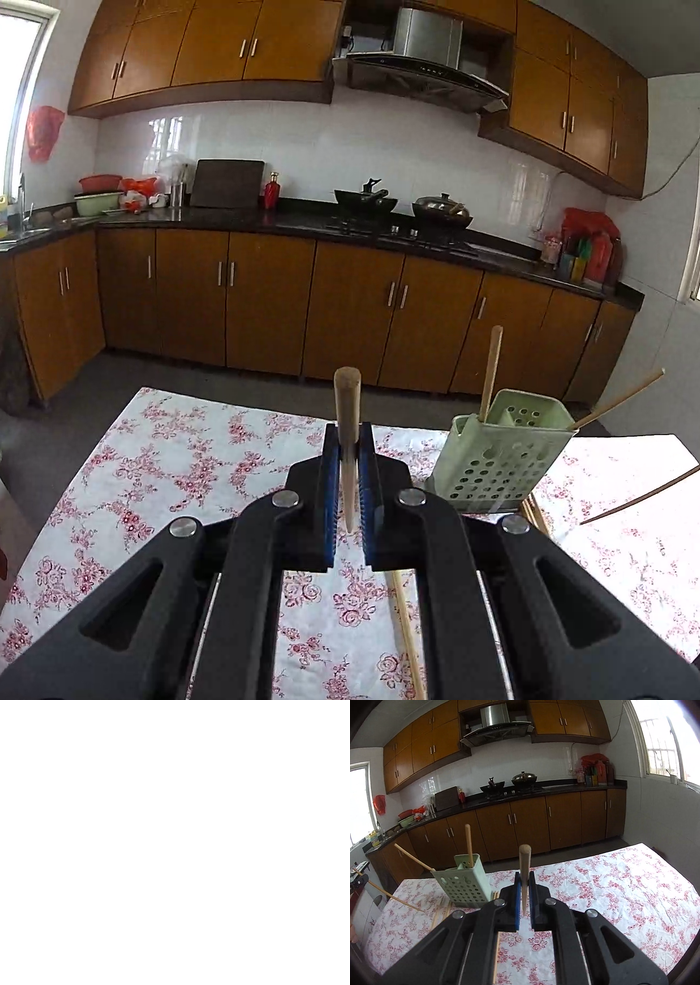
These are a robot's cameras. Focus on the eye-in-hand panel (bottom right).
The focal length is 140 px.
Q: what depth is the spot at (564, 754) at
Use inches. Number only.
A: 62.8
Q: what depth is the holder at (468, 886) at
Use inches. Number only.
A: 11.5
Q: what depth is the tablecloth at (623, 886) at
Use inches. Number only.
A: 11.8
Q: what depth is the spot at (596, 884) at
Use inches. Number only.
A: 13.3
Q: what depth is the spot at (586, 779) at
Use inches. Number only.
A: 64.0
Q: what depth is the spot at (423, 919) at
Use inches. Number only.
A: 10.9
